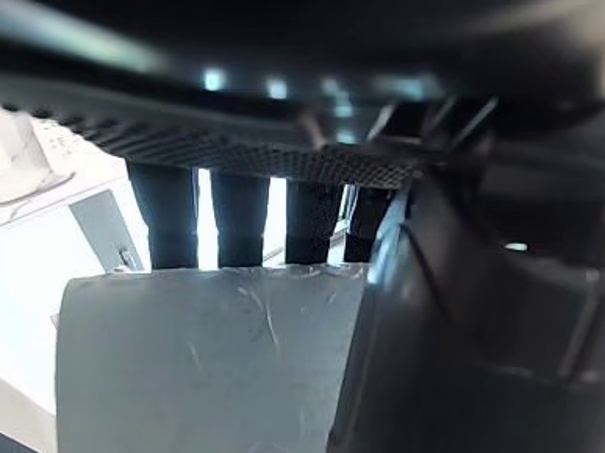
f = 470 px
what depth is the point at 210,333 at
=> 116 millimeters
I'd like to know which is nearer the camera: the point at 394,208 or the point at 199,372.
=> the point at 394,208
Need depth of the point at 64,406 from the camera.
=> 104 millimeters
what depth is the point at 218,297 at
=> 121 millimeters
